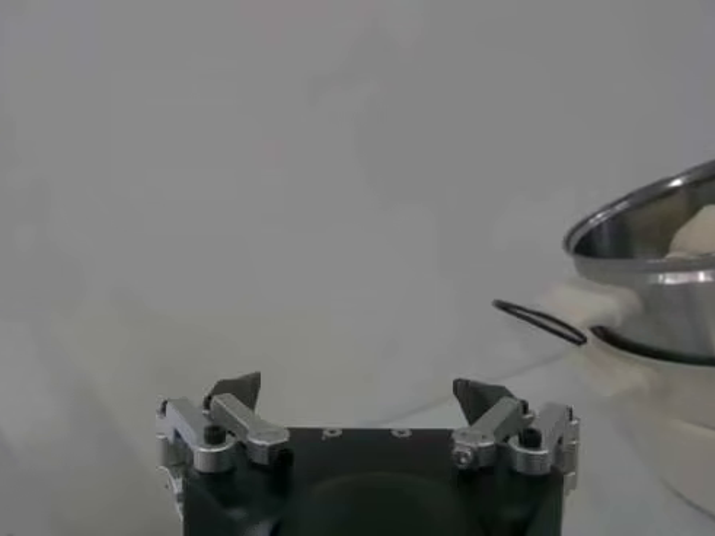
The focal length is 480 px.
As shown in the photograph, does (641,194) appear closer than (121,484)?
Yes

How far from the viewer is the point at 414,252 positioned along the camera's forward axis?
0.664 meters

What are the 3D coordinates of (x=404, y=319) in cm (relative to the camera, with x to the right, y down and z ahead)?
(6.5, 7.3, 68.3)

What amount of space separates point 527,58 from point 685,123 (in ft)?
0.737

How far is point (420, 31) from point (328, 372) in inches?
18.63

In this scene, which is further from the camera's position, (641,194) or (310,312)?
(310,312)

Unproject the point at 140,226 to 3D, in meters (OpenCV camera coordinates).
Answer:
(-0.300, -0.057, 0.647)

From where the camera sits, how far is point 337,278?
0.668 meters

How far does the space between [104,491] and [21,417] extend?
6.74 inches

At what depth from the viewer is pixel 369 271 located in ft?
2.188

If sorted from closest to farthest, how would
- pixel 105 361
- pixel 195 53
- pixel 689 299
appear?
pixel 689 299
pixel 195 53
pixel 105 361

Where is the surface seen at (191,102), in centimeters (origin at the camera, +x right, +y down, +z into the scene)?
(-21.8, -21.7, 61.8)

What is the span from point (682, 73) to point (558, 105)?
15.9cm

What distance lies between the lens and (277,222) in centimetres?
65.0

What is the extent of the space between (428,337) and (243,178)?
1.112 ft

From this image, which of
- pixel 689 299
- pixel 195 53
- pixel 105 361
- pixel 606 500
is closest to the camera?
pixel 689 299

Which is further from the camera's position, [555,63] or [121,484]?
[121,484]

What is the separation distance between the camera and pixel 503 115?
63.2 cm

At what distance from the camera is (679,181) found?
47.8 centimetres

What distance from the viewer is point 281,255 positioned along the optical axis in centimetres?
65.9

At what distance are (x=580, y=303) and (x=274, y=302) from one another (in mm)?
415

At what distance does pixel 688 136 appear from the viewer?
0.645m

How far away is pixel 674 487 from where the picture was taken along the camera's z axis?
40.2 centimetres
